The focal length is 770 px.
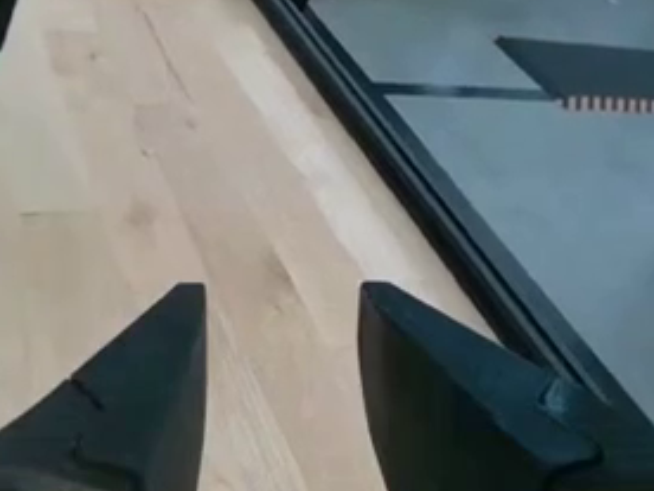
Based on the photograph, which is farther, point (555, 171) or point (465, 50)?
point (465, 50)

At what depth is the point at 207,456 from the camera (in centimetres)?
33.5

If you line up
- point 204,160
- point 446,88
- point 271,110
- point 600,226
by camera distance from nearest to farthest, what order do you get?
point 204,160 < point 271,110 < point 600,226 < point 446,88

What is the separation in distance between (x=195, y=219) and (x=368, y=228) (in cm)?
11.4

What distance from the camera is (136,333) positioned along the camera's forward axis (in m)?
0.086

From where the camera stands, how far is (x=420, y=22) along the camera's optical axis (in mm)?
3003

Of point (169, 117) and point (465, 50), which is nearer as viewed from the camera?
point (169, 117)

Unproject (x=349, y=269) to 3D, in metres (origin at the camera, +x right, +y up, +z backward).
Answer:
(0.011, -0.013, -0.459)

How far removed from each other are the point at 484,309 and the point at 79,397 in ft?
1.383

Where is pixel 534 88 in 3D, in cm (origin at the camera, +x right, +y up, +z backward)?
(74.0, 57.4, -289.5)

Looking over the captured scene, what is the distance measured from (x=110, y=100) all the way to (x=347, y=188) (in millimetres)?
169

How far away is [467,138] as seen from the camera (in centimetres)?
249.4

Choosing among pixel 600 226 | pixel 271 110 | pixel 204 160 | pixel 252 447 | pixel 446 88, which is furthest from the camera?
pixel 446 88

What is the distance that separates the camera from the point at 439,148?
7.802 ft

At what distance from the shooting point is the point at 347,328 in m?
0.423

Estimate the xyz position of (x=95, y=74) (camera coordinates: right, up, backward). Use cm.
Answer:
(-16.1, 11.8, -51.0)

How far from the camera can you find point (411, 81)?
8.615ft

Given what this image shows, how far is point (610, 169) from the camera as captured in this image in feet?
8.724

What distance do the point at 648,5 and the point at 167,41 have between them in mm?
4051

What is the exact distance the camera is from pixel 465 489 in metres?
0.077

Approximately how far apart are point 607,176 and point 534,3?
1273 mm

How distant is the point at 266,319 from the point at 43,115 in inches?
7.66

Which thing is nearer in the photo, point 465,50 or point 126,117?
point 126,117
